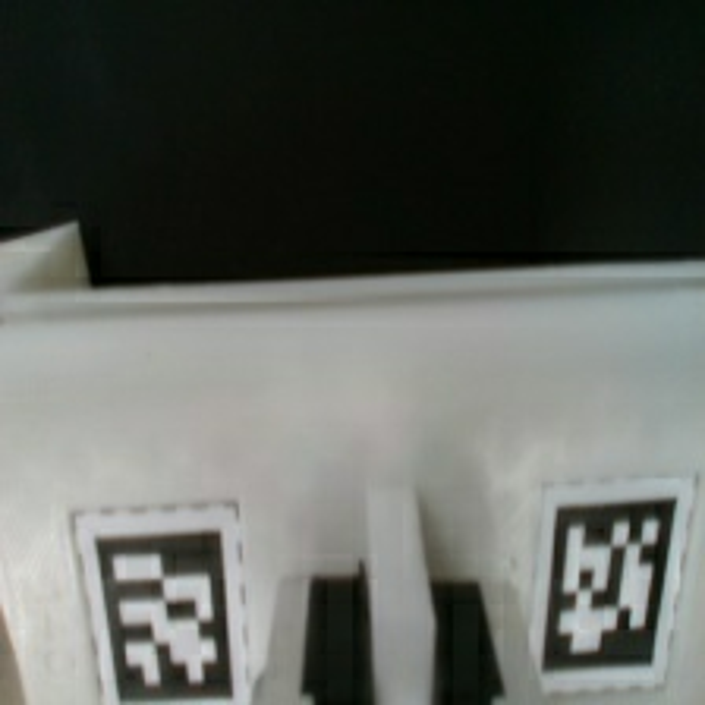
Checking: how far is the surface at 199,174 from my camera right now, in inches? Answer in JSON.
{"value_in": 4.7}
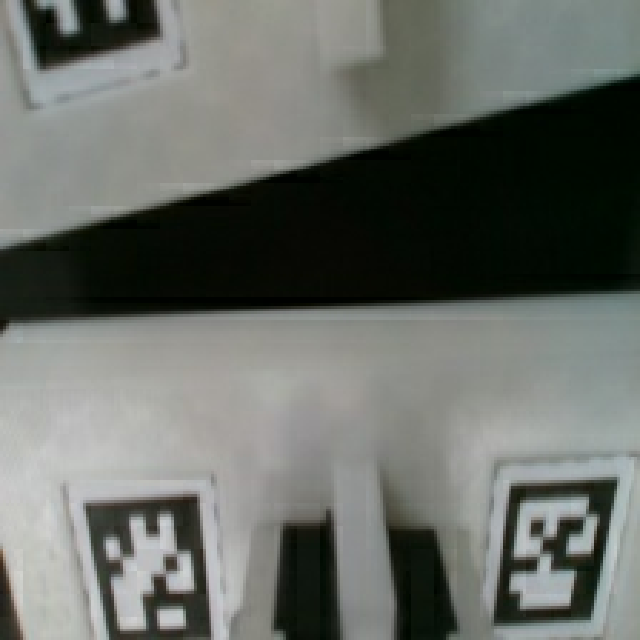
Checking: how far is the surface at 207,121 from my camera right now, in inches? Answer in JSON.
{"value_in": 2.8}
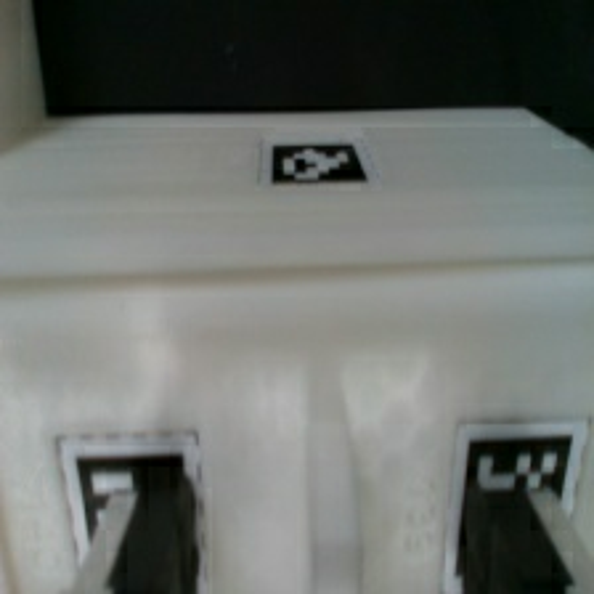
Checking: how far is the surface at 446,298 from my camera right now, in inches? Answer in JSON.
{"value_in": 2.8}
